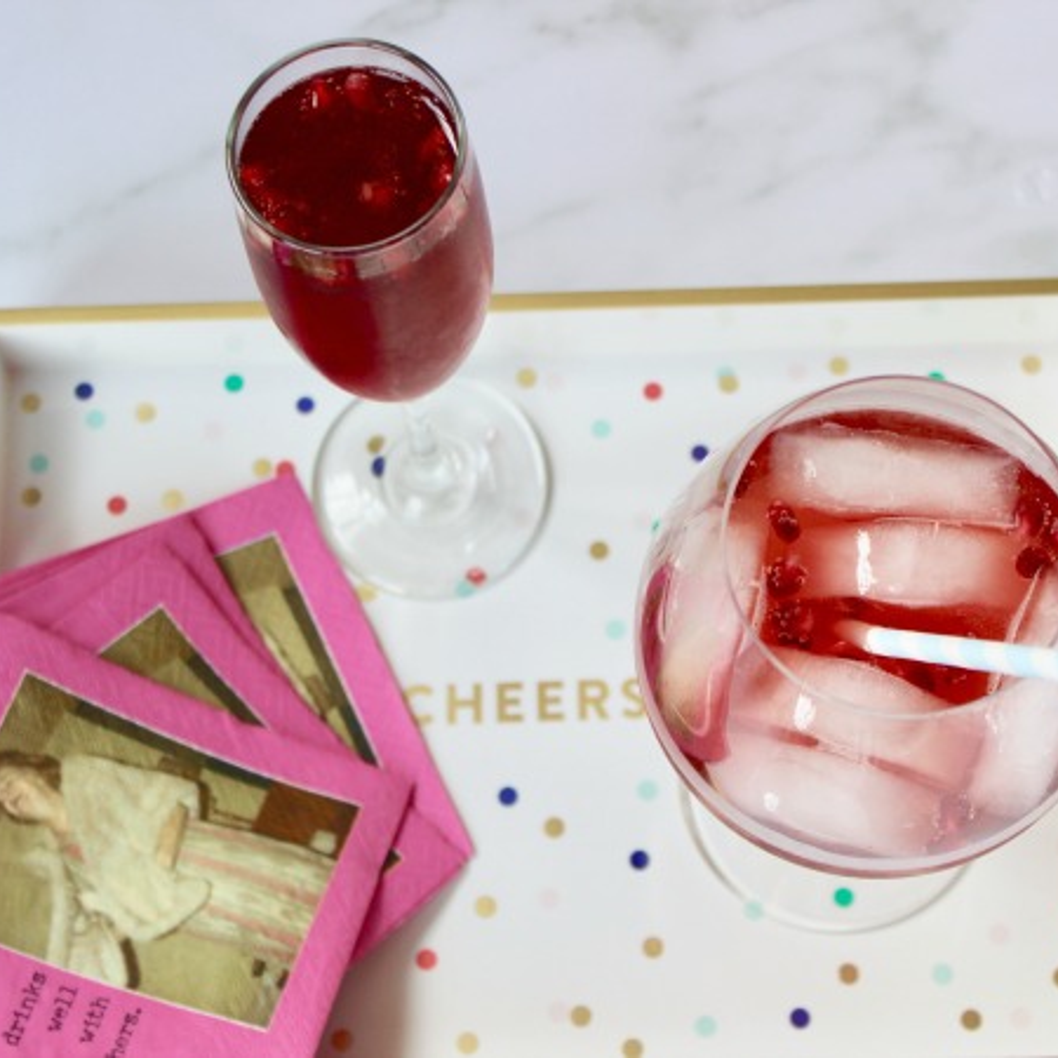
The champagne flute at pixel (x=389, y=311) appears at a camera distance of 0.581 m.
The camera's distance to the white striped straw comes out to 0.487 m.
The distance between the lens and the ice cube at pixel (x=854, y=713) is 0.505 m.
